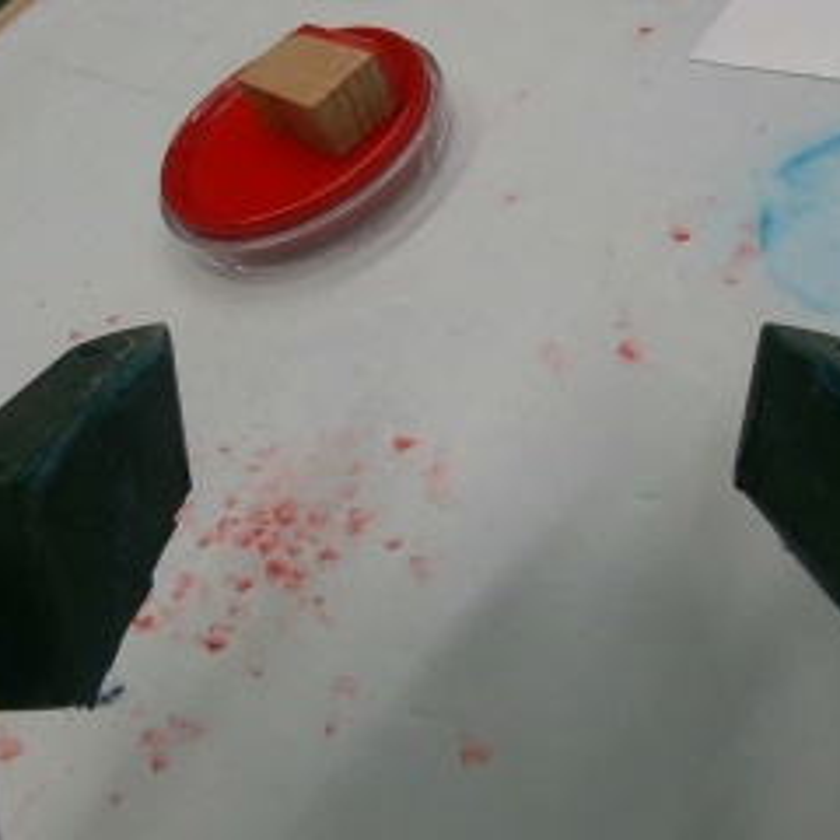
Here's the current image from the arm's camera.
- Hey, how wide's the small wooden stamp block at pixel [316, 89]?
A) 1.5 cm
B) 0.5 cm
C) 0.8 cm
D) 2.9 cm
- D
